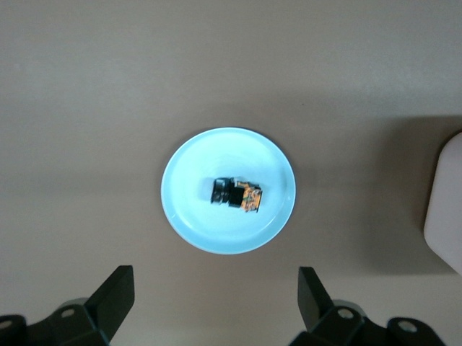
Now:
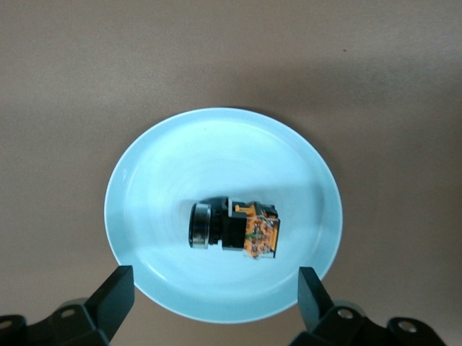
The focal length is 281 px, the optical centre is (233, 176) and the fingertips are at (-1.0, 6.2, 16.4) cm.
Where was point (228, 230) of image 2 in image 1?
[233, 194]
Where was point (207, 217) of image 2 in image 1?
[222, 187]
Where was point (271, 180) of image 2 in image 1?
[258, 169]
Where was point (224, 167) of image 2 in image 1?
[233, 160]
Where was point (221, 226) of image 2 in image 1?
[230, 192]
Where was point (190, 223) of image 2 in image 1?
[213, 190]
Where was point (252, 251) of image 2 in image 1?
[245, 208]
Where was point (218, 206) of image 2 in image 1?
[228, 181]
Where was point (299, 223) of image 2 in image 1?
[272, 195]
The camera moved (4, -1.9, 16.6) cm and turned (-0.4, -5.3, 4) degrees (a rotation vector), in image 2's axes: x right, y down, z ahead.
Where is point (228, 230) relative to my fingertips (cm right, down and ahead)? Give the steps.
Match in image 1: (233, 194)
Lens distortion: small
Without the rotation = (233, 194) rotated by (0.4, 5.3, -4) degrees = (260, 191)
Parallax in y = 191 - 230 = -39 px
Pixels from centre = 191 - 176 = 15 px
Depth = (focal length × move down - pixels from centre × move ahead) / parallax = (281 × (-1.9) - 15 × 16.6) / (-39) = (-533.9 - 249) / (-39) = -782.9 / (-39) = 20.1 cm
Right of the camera = (x - centre x) × depth / focal length = (228 - 233) × 20.1 / 281 = -0.4 cm
Down from the camera = (y - centre y) × depth / focal length = (230 - 176) × 20.1 / 281 = 3.9 cm
Offset = (right, down, depth) - fingertips = (-0.4, 3.9, 20.1) - (-1.0, 6.2, 16.4) = (0.6, -2.3, 3.7) cm
Would the fingertips close on that exact spot? no
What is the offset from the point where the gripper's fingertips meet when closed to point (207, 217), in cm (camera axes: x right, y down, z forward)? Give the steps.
Match in image 1: (222, 187)
Lens distortion: small
Without the rotation = (222, 187) rotated by (0.4, 5.3, -4) degrees = (249, 185)
Parallax in x = 249 - 207 = 42 px
Pixels from centre = 249 - 233 = 16 px
Depth = (focal length × move right - pixels from centre × move ahead) / parallax = (281 × 4 - 16 × 16.6) / 42 = (1124 - 265.6) / 42 = 858.4 / 42 = 20.4 cm
Right of the camera = (x - centre x) × depth / focal length = (207 - 233) × 20.4 / 281 = -1.9 cm
Down from the camera = (y - centre y) × depth / focal length = (217 - 176) × 20.4 / 281 = 3.0 cm
Offset = (right, down, depth) - fingertips = (-1.9, 3.0, 20.4) - (-1.0, 6.2, 16.4) = (-0.9, -3.2, 4.0) cm
Would the fingertips close on that exact spot? no
